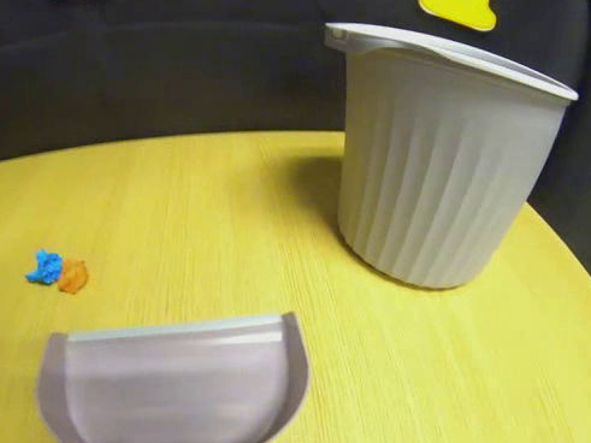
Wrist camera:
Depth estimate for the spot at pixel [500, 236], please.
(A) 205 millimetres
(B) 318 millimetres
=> (B) 318 millimetres
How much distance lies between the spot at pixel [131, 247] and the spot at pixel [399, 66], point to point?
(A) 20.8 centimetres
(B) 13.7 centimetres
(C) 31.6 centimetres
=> (C) 31.6 centimetres
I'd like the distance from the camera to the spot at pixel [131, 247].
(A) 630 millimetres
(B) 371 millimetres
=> (B) 371 millimetres
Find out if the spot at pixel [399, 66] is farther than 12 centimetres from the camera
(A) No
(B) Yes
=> (B) Yes
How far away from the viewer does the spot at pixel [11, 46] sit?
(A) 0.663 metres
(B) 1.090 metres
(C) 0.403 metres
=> (C) 0.403 metres
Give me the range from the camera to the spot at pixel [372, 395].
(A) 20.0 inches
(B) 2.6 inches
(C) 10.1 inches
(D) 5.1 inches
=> (C) 10.1 inches
